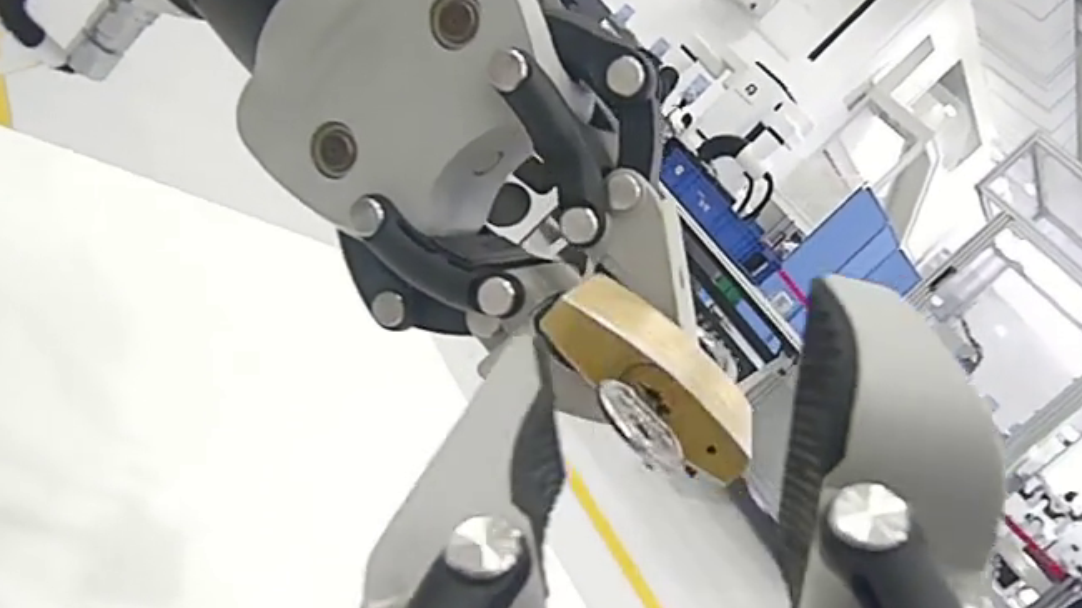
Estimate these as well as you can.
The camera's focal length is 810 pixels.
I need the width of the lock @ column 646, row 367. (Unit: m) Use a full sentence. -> The span of the lock @ column 646, row 367 from edge to edge is 0.023 metres.
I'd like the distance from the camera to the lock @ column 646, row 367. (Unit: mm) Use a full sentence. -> The distance between the lens and the lock @ column 646, row 367 is 147 millimetres.
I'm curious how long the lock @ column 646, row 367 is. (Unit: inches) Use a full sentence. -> The longest side of the lock @ column 646, row 367 is approximately 1.9 inches.
